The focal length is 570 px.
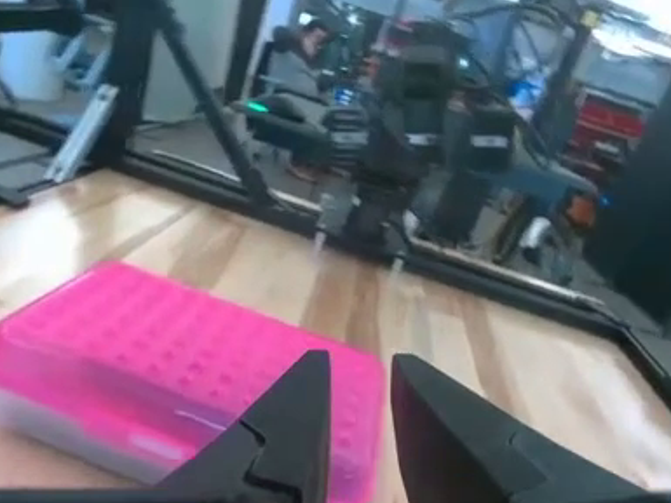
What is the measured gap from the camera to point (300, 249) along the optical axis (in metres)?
0.71

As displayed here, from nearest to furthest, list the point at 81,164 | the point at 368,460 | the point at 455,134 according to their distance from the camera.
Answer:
1. the point at 368,460
2. the point at 455,134
3. the point at 81,164

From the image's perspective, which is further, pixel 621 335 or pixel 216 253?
pixel 621 335

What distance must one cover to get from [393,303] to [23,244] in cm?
38.1

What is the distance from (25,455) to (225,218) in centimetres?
47.1

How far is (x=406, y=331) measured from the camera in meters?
0.58

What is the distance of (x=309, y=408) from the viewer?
0.08m

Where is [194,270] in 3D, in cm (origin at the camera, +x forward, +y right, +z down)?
(55.4, -14.0, 1.9)

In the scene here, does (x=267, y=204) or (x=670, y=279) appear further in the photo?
(x=670, y=279)

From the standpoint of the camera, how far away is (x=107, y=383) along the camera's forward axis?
0.28 m

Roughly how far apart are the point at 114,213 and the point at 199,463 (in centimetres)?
61.4

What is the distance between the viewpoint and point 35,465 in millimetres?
278

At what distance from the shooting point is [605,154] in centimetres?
454.7

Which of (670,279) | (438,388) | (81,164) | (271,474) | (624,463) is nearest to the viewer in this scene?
(271,474)

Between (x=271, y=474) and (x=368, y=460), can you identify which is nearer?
(x=271, y=474)

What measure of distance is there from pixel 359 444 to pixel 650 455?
36.0 centimetres

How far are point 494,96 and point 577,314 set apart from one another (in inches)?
13.77

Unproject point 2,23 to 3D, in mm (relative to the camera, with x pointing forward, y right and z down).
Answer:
(748, -448, -307)

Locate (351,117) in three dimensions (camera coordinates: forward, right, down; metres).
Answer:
(0.572, 0.015, -0.133)

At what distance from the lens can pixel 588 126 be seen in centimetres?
454.5

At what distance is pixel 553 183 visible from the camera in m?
1.25

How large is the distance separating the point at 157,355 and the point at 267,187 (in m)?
0.49

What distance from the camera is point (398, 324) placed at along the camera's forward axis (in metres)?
0.59
